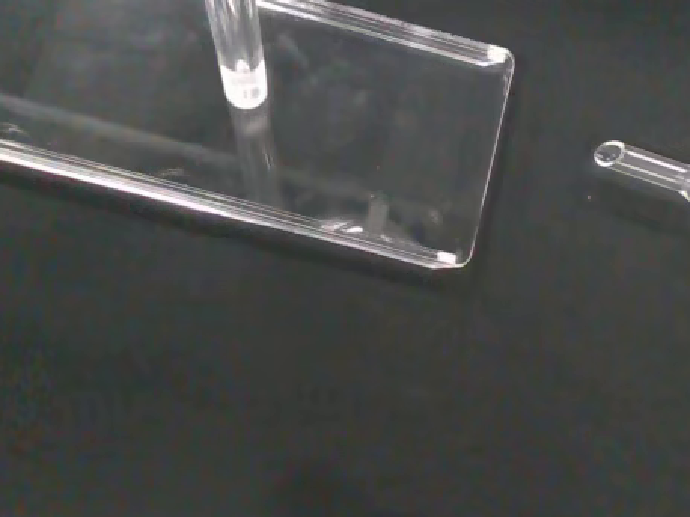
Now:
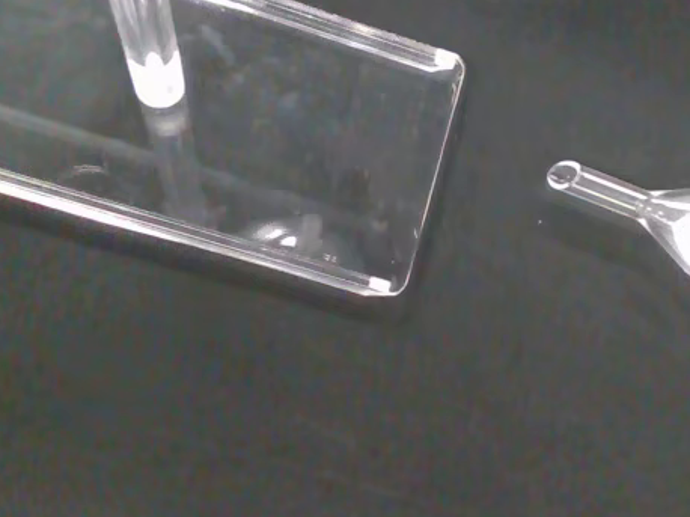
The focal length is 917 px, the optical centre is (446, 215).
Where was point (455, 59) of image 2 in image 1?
[506, 54]
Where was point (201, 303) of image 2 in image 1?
[290, 279]
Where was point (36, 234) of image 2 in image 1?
[146, 223]
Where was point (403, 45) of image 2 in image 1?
[458, 44]
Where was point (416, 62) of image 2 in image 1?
[470, 58]
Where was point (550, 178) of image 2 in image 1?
[597, 157]
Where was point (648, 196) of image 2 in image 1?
[688, 170]
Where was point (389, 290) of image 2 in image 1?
[455, 262]
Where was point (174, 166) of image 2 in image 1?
[260, 160]
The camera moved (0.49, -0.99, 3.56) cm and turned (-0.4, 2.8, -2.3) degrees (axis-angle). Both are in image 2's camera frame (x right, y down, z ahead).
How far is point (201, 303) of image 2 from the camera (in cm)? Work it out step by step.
Match in image 1: (290, 279)
Lens distortion: small
Corrected for the turn = (290, 279) rotated by (0.4, -2.8, 2.3) degrees = (241, 266)
Parallax in x = 241 - 201 = 40 px
Pixels from centre = 241 - 446 = -205 px
Depth = (focal length * move right - pixels from centre * move ahead) / parallax = (917 * 0.49 - (-205) * 3.56) / 40 = (449.33 - (-729.8)) / 40 = 1179.13 / 40 = 29.5 cm
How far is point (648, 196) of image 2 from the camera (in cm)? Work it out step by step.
Match in image 1: (688, 170)
Lens distortion: small
Corrected for the turn = (688, 170) rotated by (0.4, -2.8, 2.3) degrees = (642, 173)
Parallax in y = 173 - 196 = -23 px
Pixels from centre = 173 - 215 = -42 px
Depth = (focal length * move down - pixels from centre * move ahead) / parallax = (917 * (-0.99) - (-42) * 3.56) / (-23) = (-907.83 - (-149.52)) / (-23) = -758.31 / (-23) = 33.0 cm
